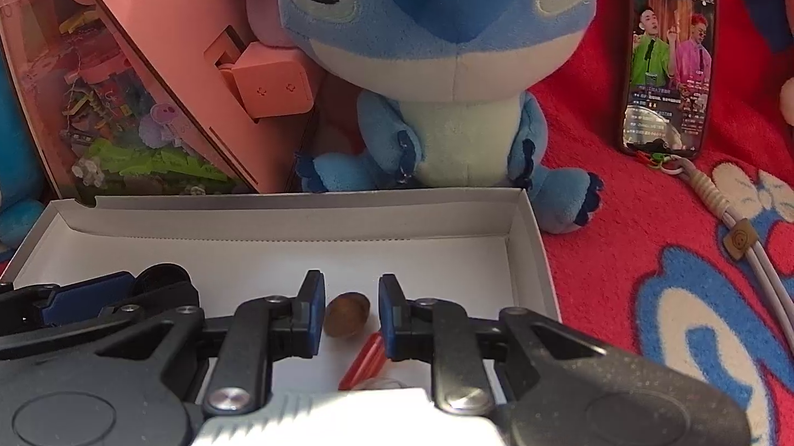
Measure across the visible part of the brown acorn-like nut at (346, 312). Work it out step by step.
Actual span ≈ 1.9 cm
Opposite edges: (346, 292), (346, 336)
Apparent span = 336 - 292 = 44 px
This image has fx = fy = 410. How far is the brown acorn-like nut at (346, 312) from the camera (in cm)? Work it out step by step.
Depth = focal length · actual span / apparent span = 410 · 1.9 / 44 = 17.7 cm
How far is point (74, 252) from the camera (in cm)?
22.8
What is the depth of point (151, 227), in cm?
22.3
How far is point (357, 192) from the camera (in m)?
0.189
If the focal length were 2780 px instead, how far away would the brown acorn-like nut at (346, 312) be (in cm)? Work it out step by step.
Depth = focal length · actual span / apparent span = 2780 · 1.9 / 44 = 120.0 cm
